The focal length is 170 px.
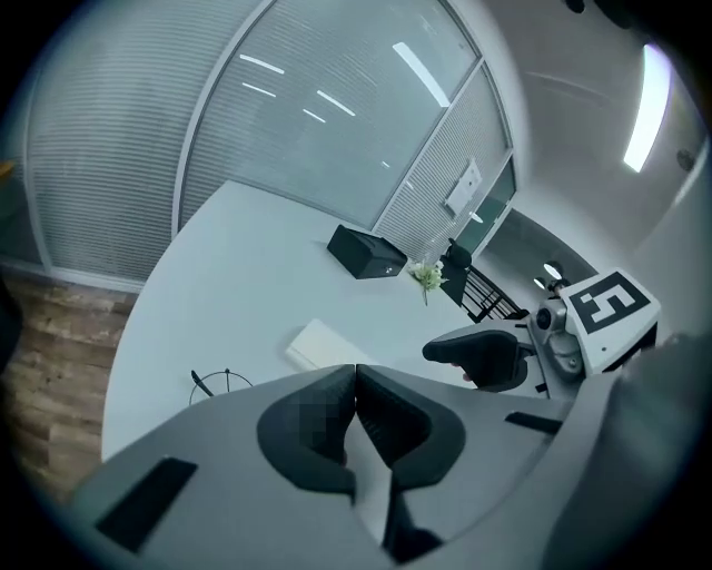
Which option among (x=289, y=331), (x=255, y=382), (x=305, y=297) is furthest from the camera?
(x=305, y=297)

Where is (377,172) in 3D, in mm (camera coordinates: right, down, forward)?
(134, -686, 924)

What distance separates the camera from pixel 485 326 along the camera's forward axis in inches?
6.05

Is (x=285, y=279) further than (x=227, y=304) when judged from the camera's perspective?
Yes

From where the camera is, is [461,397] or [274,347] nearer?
[461,397]

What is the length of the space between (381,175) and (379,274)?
0.802 metres

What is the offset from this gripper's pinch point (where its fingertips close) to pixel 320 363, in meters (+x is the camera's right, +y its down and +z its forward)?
(-0.045, 0.032, 0.056)

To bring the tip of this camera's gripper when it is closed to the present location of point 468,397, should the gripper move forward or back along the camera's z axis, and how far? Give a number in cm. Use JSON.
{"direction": "back", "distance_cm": 5.7}

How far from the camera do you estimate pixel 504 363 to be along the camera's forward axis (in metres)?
0.127

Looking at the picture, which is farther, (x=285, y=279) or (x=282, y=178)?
(x=282, y=178)

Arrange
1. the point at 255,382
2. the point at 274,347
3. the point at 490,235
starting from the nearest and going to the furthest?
the point at 255,382
the point at 274,347
the point at 490,235

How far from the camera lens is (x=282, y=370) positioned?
158 millimetres

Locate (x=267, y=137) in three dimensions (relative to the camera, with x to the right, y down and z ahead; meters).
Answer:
(-0.390, -0.645, 0.554)

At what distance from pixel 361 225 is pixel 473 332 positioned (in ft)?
3.511

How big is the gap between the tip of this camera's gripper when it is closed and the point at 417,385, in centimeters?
4.4

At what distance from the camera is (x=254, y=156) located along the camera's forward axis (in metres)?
0.579

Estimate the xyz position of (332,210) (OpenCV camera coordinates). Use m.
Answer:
(-0.141, -0.429, 0.948)

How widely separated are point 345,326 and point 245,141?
2.833 feet

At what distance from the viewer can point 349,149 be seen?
0.763 m

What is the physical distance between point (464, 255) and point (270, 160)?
143.9cm

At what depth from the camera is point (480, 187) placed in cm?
152.9

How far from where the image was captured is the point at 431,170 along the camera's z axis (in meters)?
1.101

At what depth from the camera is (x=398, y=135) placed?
0.814m

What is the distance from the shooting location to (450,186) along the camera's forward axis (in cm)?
130.3

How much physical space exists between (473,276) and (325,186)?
10.826ft

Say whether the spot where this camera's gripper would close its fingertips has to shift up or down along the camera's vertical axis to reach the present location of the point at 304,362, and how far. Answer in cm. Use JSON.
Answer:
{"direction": "down", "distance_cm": 3.0}

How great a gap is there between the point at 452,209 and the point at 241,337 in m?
1.920
